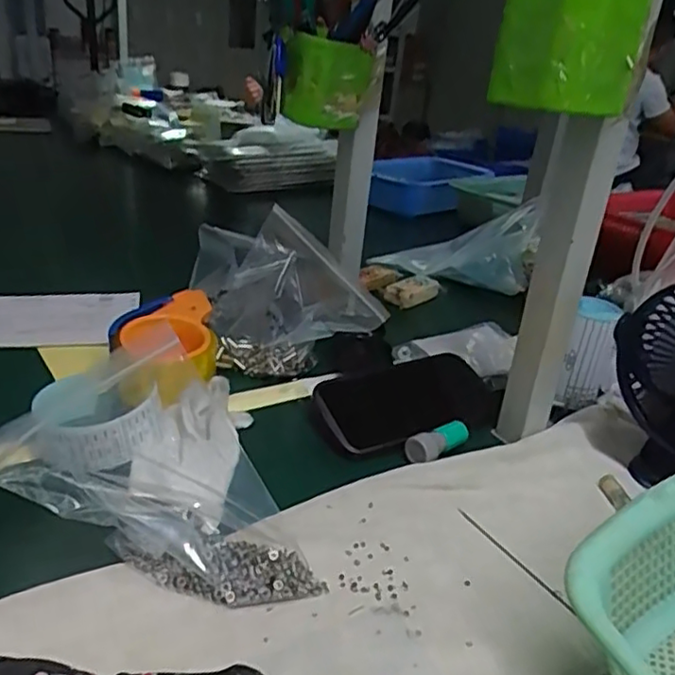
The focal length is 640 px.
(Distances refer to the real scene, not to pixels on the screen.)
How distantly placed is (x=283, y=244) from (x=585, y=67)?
0.334 metres

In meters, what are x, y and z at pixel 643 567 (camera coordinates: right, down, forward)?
(0.170, 0.128, 0.353)

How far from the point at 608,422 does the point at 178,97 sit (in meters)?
2.298

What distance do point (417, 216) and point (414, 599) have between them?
0.916m

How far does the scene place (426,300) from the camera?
847 mm

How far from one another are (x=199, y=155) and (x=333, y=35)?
0.910 m

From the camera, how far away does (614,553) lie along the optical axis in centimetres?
33.5

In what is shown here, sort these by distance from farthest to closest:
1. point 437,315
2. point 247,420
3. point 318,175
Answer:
point 318,175 > point 437,315 > point 247,420

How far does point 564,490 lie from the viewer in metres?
0.503

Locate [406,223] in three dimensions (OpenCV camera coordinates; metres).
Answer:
(0.131, -0.217, 1.213)

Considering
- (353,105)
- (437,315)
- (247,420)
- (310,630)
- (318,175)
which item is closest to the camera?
(310,630)

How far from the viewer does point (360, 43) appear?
0.593m

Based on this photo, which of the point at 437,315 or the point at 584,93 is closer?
the point at 584,93

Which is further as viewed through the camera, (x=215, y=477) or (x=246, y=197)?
(x=246, y=197)

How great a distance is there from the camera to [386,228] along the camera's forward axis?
1196 millimetres

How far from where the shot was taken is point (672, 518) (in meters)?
0.357

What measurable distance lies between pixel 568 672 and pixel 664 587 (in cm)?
7.5

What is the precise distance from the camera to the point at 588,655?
36.5cm

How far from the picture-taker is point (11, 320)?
2.259 feet

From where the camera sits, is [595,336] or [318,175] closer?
[595,336]

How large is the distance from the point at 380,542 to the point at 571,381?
277 millimetres

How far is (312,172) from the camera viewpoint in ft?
4.513

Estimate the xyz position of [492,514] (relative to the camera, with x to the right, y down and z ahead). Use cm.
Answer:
(11.6, 13.3, 47.8)
